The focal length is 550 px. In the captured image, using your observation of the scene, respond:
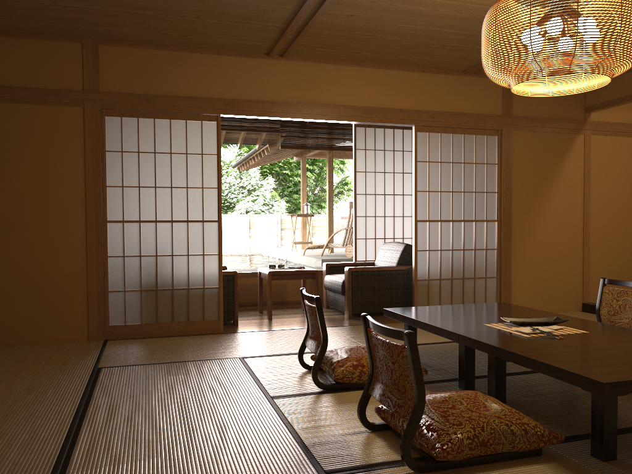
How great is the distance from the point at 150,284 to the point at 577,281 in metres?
5.60

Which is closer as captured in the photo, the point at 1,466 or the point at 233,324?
the point at 1,466

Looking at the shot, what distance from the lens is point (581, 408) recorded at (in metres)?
2.80

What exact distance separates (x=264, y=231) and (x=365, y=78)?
26.1ft

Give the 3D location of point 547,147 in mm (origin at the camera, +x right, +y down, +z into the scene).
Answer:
(2471, -1074, 5834)

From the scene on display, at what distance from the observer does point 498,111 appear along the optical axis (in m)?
5.64

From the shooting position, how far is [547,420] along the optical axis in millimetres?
2638

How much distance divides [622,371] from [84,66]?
435 cm

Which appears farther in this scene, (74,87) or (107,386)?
(74,87)

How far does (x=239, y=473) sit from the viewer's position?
2086mm

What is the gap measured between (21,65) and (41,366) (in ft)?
7.85

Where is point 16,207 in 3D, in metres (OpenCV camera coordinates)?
(-2.39, -0.33, 4.38)

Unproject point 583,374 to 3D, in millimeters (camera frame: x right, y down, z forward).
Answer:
(1048, 495, 2143)

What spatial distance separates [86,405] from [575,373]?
239 cm

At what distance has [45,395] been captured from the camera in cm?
309

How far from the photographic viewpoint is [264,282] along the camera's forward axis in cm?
669

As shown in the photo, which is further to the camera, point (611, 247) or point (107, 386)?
point (611, 247)

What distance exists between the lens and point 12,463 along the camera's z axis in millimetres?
2187

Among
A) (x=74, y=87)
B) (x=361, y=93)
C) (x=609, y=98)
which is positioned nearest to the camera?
(x=74, y=87)

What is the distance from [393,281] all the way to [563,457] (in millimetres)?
3569

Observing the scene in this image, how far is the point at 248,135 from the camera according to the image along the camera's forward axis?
8.08 meters

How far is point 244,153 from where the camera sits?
58.4 ft

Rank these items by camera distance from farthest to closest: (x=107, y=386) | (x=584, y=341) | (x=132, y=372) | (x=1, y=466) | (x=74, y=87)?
(x=74, y=87) → (x=132, y=372) → (x=107, y=386) → (x=584, y=341) → (x=1, y=466)
